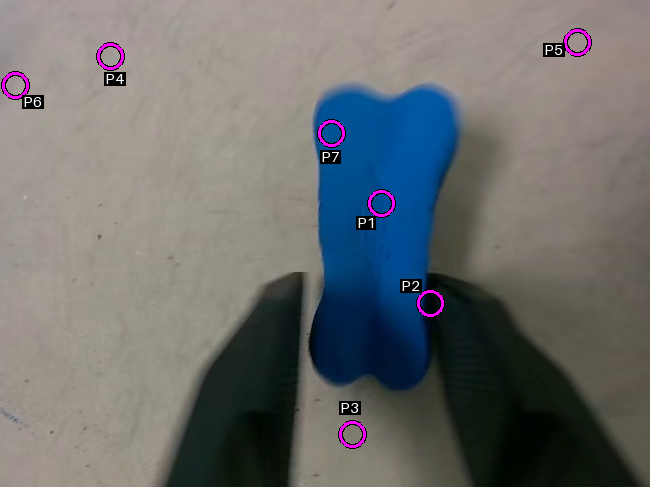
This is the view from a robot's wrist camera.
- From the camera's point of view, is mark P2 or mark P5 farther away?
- Mark P5.
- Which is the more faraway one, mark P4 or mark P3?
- Mark P4.
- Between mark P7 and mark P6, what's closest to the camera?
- Mark P7.
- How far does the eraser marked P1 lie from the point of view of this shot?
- Approximately 8.7 cm.
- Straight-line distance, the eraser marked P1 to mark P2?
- Approximately 2.6 cm.
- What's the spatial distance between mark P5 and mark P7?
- Approximately 8.6 cm.
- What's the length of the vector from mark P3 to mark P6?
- Approximately 17.3 cm.
